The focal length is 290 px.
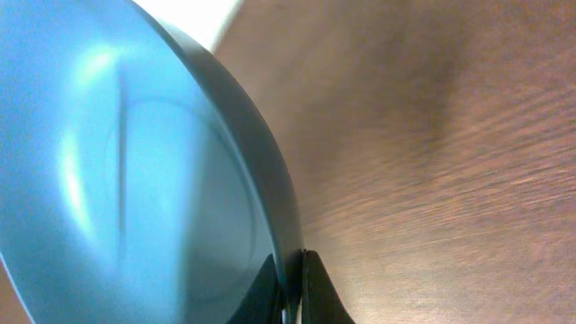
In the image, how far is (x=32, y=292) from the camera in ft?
0.517

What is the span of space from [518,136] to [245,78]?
9.48 inches

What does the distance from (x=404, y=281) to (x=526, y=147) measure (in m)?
0.105

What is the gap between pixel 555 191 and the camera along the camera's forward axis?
0.122 m

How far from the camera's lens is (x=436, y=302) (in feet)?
0.555

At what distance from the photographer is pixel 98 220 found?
16.7 cm

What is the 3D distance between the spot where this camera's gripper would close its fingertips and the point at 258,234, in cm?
3.7

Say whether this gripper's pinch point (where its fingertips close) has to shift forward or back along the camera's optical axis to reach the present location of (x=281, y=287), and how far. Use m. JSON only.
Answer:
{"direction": "back", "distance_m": 0.022}

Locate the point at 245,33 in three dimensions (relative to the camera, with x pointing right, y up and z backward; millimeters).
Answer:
(-41, 129, -295)

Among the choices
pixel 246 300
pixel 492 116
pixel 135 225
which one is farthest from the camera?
pixel 135 225

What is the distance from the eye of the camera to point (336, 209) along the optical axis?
0.224m

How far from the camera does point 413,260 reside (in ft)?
0.582

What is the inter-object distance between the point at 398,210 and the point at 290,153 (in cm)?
10.9

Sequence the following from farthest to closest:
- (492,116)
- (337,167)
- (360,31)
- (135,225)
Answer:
(337,167), (360,31), (135,225), (492,116)

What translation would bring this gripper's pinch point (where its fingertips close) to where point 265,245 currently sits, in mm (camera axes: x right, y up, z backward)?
(-8, -2, -34)

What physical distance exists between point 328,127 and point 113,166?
143 millimetres

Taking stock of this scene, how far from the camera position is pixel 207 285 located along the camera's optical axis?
14.8 cm

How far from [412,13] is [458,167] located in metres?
0.088

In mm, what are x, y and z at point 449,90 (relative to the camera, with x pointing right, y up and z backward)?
(84, 36, -149)

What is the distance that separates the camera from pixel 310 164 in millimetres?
240

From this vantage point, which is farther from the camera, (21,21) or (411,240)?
(411,240)

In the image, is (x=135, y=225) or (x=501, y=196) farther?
(x=135, y=225)

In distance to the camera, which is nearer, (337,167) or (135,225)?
(135,225)

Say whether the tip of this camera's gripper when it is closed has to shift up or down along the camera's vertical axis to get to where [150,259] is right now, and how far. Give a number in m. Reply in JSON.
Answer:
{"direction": "down", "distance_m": 0.019}

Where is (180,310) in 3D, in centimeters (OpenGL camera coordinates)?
(-5.6, -7.9, -15.4)

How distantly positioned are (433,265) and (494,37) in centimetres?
12.3

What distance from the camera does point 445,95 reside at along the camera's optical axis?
0.151 meters
